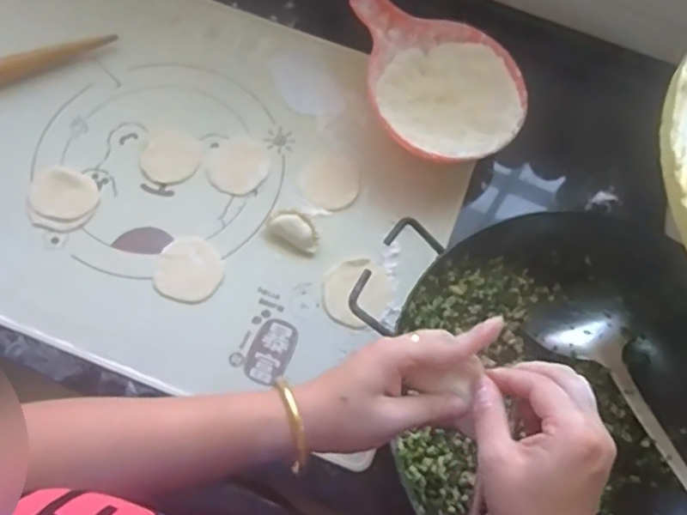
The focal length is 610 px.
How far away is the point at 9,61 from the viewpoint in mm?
670

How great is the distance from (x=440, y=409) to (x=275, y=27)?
0.536m

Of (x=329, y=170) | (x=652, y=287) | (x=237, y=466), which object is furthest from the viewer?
(x=329, y=170)

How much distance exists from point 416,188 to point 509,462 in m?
0.372

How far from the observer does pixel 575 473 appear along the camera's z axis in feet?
1.014

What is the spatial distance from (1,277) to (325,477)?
1.198 ft

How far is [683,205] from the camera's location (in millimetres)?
430

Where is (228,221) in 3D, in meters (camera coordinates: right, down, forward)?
(-0.117, -0.037, 0.624)

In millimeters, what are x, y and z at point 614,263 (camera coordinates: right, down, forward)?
(256, 6, 576)

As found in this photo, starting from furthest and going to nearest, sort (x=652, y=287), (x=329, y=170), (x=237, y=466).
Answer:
(x=329, y=170) → (x=652, y=287) → (x=237, y=466)

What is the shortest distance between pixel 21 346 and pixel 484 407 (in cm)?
44.0

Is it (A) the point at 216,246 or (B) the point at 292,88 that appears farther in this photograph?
(B) the point at 292,88

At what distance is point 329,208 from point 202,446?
13.41 inches

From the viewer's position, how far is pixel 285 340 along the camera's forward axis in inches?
23.03

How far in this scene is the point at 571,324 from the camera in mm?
543

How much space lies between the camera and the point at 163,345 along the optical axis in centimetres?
57.4

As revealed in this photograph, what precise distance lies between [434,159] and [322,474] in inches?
12.48

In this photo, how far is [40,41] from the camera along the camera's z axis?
707mm

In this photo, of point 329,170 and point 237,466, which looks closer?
point 237,466

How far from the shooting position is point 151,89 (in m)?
0.677

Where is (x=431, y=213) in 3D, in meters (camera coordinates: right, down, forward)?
(0.093, -0.047, 0.643)

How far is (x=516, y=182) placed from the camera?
1.010m
